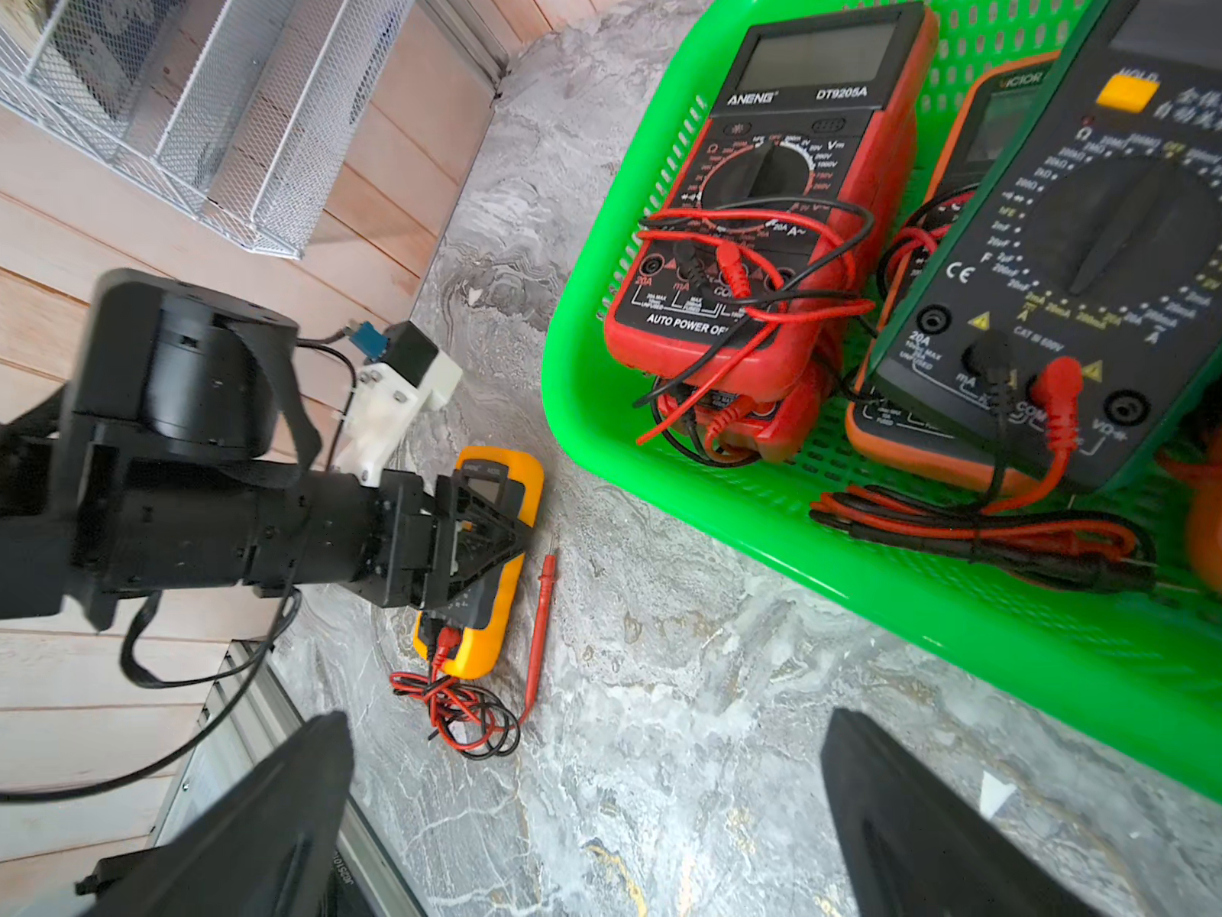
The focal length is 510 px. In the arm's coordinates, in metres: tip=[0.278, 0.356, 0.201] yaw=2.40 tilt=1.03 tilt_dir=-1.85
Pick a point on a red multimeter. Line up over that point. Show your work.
Red multimeter: pixel (747, 173)
Going straight down, the gripper lands at: (837, 716)
Gap right in the picture ≈ 0.023 m (measured in the arm's xy plane; from this camera angle, the point appears left of the landing spot)
Gap up in the picture ≈ 0.199 m
Picture right, in the arm's axes = (cos(yaw), sin(yaw)) = (cos(2.40), sin(2.40)) = (-0.737, 0.675)
Picture up, in the arm's axes = (-sin(yaw), cos(yaw)) = (-0.675, -0.737)
Move = gap right * picture right + gap up * picture up = 0.023 * (-0.737, 0.675) + 0.199 * (-0.675, -0.737) = (-0.151, -0.131) m
Target = tip + move = (0.278, 0.356) + (-0.151, -0.131) = (0.127, 0.225) m
Distance to move = sqrt((-0.151)^2 + (-0.131)^2) = 0.200 m
Lined up already (within 0.02 m)? 0.200 >= 0.02, so no
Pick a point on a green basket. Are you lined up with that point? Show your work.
Green basket: pixel (578, 381)
Going straight down, the gripper lands at: (837, 716)
Gap right in the picture ≈ -0.075 m
Gap up in the picture ≈ 0.141 m
Picture right, in the arm's axes = (cos(yaw), sin(yaw)) = (cos(2.40), sin(2.40)) = (-0.737, 0.675)
Picture up, in the arm's axes = (-sin(yaw), cos(yaw)) = (-0.675, -0.737)
Move = gap right * picture right + gap up * picture up = -0.075 * (-0.737, 0.675) + 0.141 * (-0.675, -0.737) = (-0.040, -0.155) m
Target = tip + move = (0.278, 0.356) + (-0.040, -0.155) = (0.238, 0.201) m
Distance to move = sqrt((-0.040)^2 + (-0.155)^2) = 0.160 m
Lined up (within 0.02 m)? 0.160 >= 0.02, so no
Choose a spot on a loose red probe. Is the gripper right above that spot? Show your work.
Loose red probe: pixel (542, 626)
Going straight down, the gripper lands at: (837, 716)
Gap right in the picture ≈ -0.172 m
Gap up in the picture ≈ 0.046 m
Picture right, in the arm's axes = (cos(yaw), sin(yaw)) = (cos(2.40), sin(2.40)) = (-0.737, 0.675)
Picture up, in the arm's axes = (-sin(yaw), cos(yaw)) = (-0.675, -0.737)
Move = gap right * picture right + gap up * picture up = -0.172 * (-0.737, 0.675) + 0.046 * (-0.675, -0.737) = (0.096, -0.150) m
Target = tip + move = (0.278, 0.356) + (0.096, -0.150) = (0.374, 0.206) m
Distance to move = sqrt(0.096^2 + (-0.150)^2) = 0.178 m
Lined up (within 0.02 m)? 0.178 >= 0.02, so no
